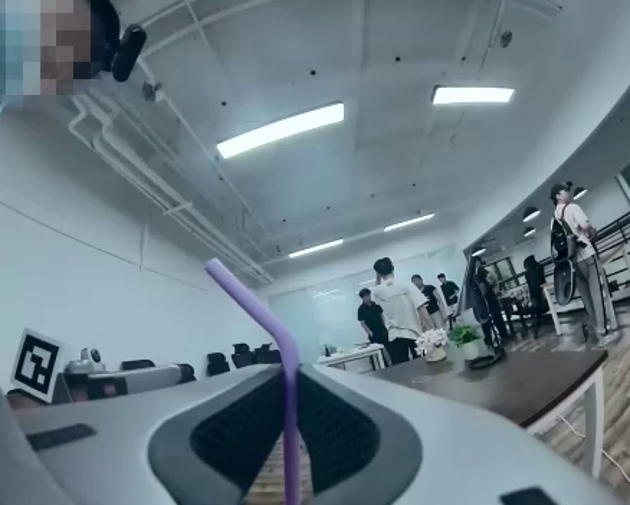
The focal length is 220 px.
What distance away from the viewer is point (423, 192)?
5.234m

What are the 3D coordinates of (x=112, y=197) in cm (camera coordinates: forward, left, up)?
(177.0, 216.4, 62.5)

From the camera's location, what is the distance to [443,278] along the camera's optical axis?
5098mm

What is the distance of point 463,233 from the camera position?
17.124 ft

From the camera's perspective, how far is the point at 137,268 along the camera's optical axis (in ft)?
6.439

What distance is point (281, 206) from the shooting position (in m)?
4.412

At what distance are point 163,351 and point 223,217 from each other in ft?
9.216

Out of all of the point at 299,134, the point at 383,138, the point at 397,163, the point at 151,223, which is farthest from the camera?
the point at 397,163

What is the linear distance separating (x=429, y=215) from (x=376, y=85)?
3022 millimetres

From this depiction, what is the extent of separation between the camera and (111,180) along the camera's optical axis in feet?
5.824

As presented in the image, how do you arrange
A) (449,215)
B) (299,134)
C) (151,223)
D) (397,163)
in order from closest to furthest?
(151,223), (299,134), (397,163), (449,215)

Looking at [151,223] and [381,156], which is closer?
[151,223]

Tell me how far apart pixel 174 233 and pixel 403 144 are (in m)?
4.099

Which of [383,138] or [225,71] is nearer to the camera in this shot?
[225,71]

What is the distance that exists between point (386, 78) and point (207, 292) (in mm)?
4083

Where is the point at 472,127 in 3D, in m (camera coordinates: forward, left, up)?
(3.412, -3.037, 2.407)

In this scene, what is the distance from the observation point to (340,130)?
3.033 metres

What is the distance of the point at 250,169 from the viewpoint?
327.1 centimetres

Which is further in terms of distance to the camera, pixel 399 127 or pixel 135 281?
pixel 399 127

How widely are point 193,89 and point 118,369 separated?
291.5 cm

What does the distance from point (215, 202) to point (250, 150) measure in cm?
116.2

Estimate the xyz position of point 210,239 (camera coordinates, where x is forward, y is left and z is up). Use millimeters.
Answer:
(3093, 1584, 209)

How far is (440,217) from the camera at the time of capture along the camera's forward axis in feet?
18.688
